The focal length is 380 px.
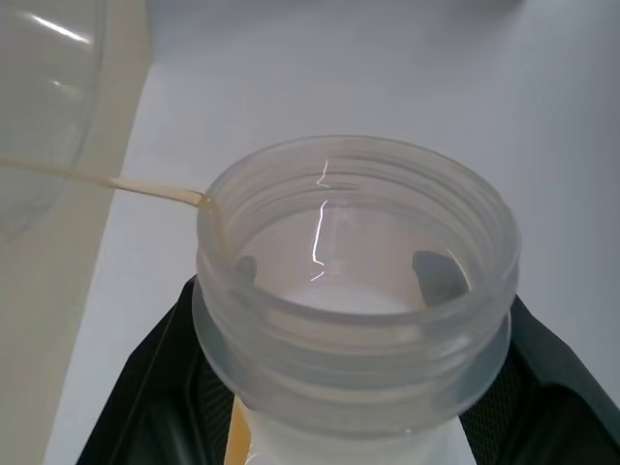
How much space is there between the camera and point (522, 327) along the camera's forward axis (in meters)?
0.067

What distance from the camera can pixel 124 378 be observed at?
62 mm

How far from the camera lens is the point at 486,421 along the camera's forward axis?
0.222 ft

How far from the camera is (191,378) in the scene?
5.9cm

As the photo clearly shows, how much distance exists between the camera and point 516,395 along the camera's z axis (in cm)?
6.2

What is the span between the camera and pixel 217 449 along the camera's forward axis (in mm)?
66
